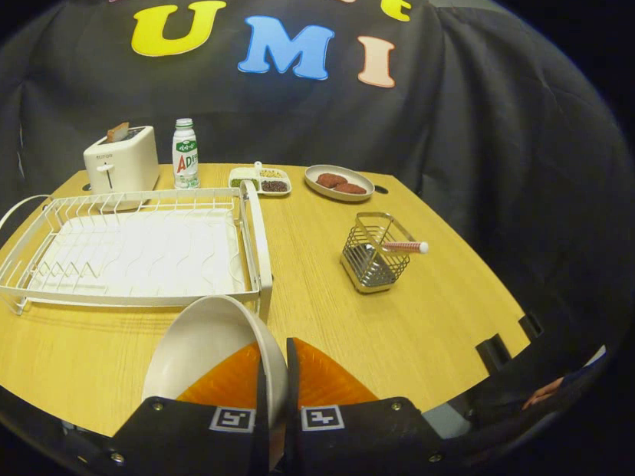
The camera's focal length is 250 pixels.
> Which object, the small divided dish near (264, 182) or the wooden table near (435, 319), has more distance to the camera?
The small divided dish.
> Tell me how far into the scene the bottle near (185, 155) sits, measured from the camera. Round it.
Approx. 44 centimeters.
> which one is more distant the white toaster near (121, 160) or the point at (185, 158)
The point at (185, 158).
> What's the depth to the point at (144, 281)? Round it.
Approx. 28 centimeters.
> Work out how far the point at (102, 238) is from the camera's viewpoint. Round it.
Approx. 32 centimeters.
